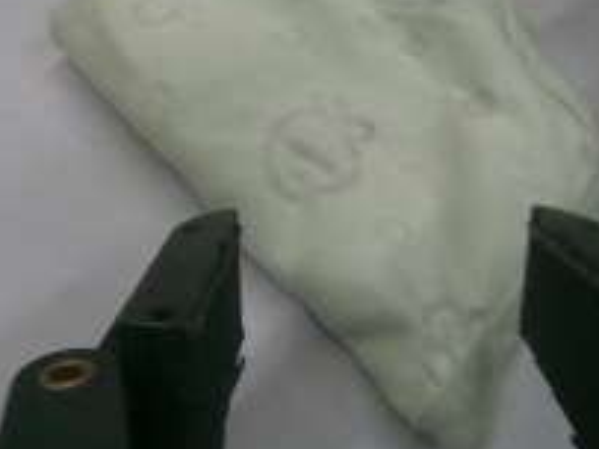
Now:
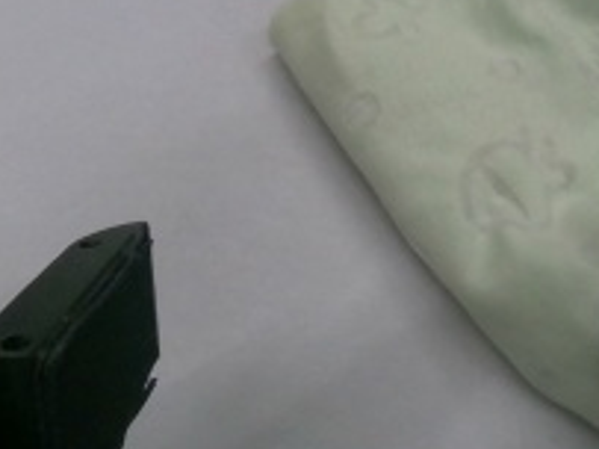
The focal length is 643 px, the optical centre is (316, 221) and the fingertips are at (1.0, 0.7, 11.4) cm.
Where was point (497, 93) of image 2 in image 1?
[285, 61]
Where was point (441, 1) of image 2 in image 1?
out of view
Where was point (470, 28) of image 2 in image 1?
[250, 1]
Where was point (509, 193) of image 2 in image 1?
[312, 156]
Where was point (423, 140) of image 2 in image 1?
[221, 120]
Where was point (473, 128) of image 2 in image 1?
[267, 100]
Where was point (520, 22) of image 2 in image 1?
out of view
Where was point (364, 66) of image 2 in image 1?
[151, 55]
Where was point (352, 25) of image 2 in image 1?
[131, 14]
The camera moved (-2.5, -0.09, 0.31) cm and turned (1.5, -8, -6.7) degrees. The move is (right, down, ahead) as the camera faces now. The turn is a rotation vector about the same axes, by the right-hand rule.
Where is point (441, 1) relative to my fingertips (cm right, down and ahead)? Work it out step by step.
In image 1: out of view, so can't triangulate
Depth by eye ≈ 15.1 cm
Right of the camera = (x - centre x) · depth / focal length = (441 - 316) · 15.1 / 643 = 2.9 cm
Down from the camera = (y - centre y) · depth / focal length = (1 - 221) · 15.1 / 643 = -5.2 cm
From the fingertips = (right, down, depth) - fingertips = (2.9, -5.2, 15.1) - (1.0, 0.7, 11.4) = (1.9, -5.9, 3.7) cm
Between the fingers? no
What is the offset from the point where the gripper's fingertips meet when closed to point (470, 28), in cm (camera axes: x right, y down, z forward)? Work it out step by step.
In image 1: (250, 1)
Lens distortion: small
Corrected for the turn = (250, 1) rotated by (-1.5, 8, 6.7) degrees = (365, 19)
Shift in x = 365 - 470 = -105 px
Pixels from centre = 365 - 316 = 49 px
Depth = (focal length · move right - pixels from centre · move ahead) / shift = (643 · (-2.5) - 49 · 0.31) / (-105) = (-1607.5 - 15.19) / (-105) = -1622.69 / (-105) = 15.5 cm
Right of the camera = (x - centre x) · depth / focal length = (470 - 316) · 15.5 / 643 = 3.7 cm
Down from the camera = (y - centre y) · depth / focal length = (28 - 221) · 15.5 / 643 = -4.7 cm
From the fingertips = (right, down, depth) - fingertips = (3.7, -4.7, 15.5) - (1.0, 0.7, 11.4) = (2.7, -5.4, 4.1) cm
Between the fingers? no
